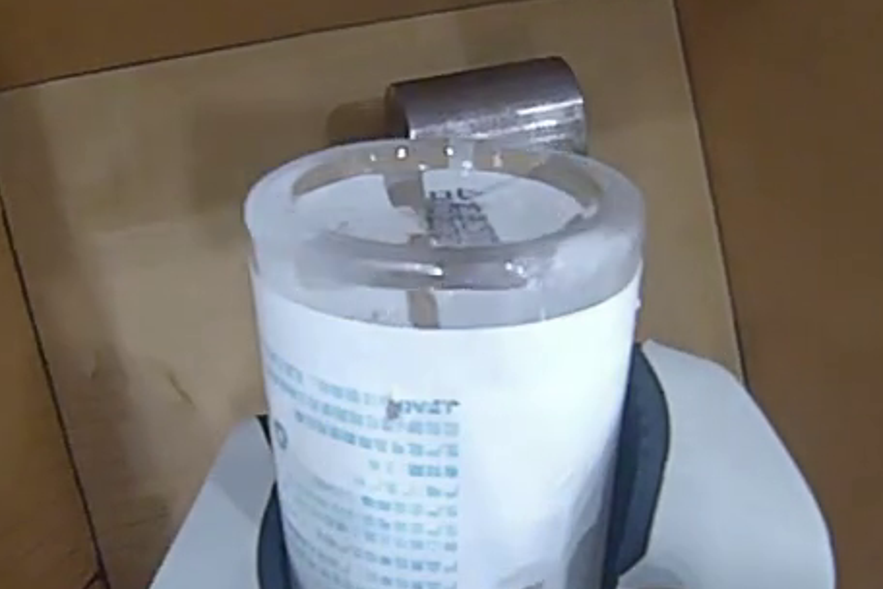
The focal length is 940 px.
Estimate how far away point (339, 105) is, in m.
0.284
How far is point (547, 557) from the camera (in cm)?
9.4
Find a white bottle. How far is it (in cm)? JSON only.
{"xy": [446, 301], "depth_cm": 8.0}
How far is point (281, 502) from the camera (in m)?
0.103
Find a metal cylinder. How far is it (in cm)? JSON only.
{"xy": [523, 103], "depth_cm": 25.9}
